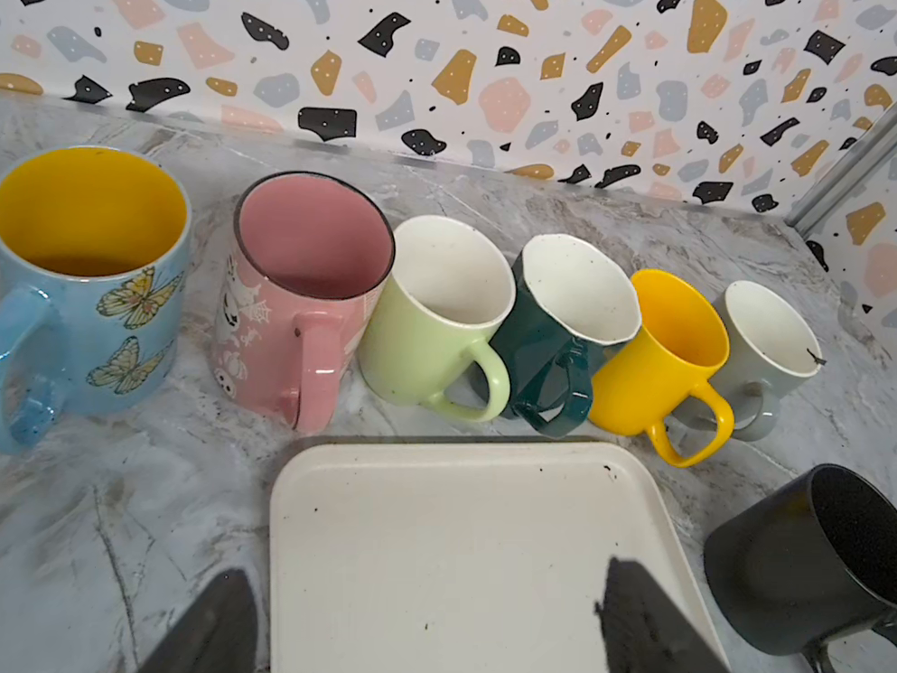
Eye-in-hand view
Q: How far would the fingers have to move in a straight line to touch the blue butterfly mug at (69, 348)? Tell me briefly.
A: My estimate: 258mm.
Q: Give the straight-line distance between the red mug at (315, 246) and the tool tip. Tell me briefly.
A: roughly 292mm
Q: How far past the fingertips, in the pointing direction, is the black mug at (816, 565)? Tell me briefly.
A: About 176mm.
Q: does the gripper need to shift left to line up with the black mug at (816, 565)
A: Nope.
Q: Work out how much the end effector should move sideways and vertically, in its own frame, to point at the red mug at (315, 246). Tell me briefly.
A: It's 69mm left and 74mm down in the gripper's frame.
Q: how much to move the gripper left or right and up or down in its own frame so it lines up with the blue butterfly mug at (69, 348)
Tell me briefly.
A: Go 169mm left and 77mm down.
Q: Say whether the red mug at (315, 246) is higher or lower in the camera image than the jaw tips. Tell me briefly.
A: In the camera image, the red mug at (315, 246) appears higher than the jaw tips.
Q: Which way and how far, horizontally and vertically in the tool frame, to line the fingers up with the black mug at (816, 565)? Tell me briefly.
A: Go 225mm right and 220mm down.
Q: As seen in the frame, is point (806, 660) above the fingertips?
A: Nope.
